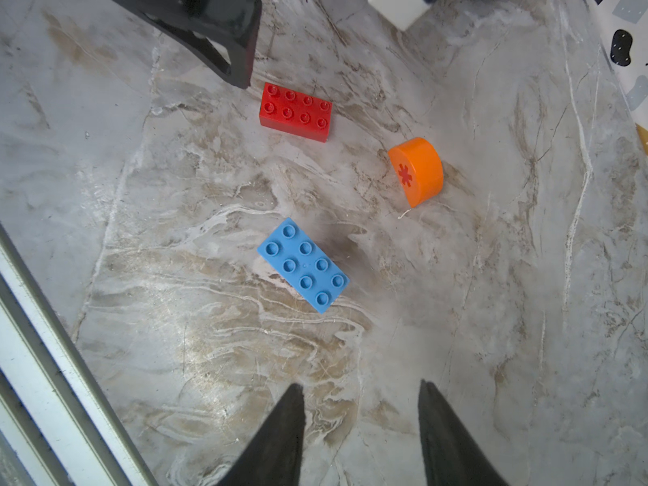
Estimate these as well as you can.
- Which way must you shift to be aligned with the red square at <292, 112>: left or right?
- left
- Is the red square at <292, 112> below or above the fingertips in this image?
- above
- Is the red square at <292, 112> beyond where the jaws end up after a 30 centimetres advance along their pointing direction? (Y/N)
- N
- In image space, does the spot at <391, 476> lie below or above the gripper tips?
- below
